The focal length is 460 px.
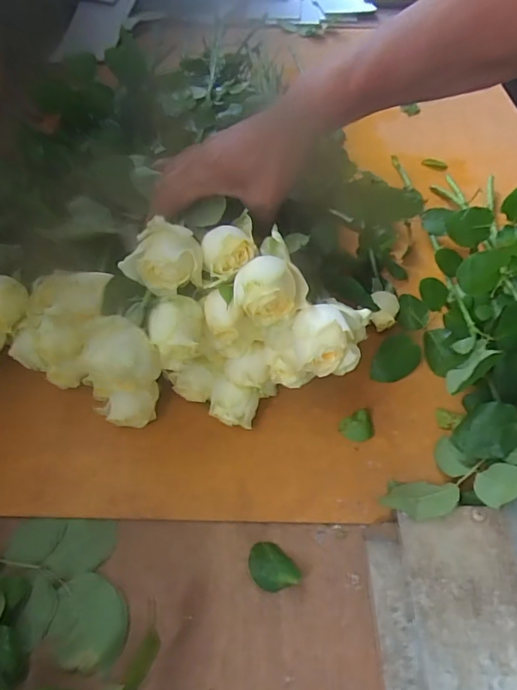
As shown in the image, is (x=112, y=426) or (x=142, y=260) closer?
(x=142, y=260)

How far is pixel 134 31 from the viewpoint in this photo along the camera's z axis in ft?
3.035

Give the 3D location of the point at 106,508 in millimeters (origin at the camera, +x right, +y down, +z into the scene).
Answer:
(-126, 135, 380)

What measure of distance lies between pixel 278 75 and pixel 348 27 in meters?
0.334

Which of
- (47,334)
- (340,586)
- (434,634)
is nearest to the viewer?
(434,634)

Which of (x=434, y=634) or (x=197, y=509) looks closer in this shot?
(x=434, y=634)

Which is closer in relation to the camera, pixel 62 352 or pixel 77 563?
pixel 77 563

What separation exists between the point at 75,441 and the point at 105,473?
0.045 meters

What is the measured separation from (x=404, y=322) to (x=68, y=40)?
3.135ft

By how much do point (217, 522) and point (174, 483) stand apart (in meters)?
0.049

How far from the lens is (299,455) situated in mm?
407

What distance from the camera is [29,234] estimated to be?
0.449m

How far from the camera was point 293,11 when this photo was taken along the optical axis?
972 millimetres

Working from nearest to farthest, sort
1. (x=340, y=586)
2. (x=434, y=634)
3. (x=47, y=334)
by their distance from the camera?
(x=434, y=634)
(x=340, y=586)
(x=47, y=334)

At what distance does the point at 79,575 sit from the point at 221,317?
225 millimetres

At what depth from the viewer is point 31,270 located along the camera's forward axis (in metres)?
0.445

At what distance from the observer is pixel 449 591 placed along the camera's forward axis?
323 mm

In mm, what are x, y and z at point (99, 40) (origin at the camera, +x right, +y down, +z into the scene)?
(-334, -641, 965)

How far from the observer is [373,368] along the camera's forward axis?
0.452m

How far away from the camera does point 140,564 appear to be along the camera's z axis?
0.355m

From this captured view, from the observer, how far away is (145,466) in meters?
0.400

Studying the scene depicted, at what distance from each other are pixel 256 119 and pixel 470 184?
444 millimetres

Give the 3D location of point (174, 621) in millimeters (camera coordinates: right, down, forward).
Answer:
(-61, 200, 332)
